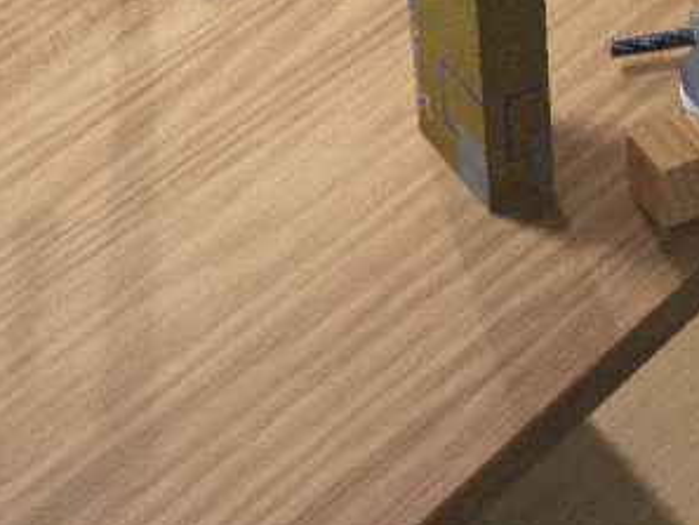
Compute the depth of the box near (476, 5) in camera coordinates.
1.20 meters

What distance is point (422, 97) from the camera at?
1.32 meters

distance camera point (436, 309)
1.23 meters

Looking at this photo, what's the depth of point (544, 85)?
1.25 meters

At what distance from the camera does point (445, 92) appear?
1.28 meters

Report the depth value at point (450, 48).
1.25 meters

In this picture, how far from the camera is point (88, 375)?
1.22 meters

Work out how far the box near (476, 5) is from point (450, 48).
0.06 meters

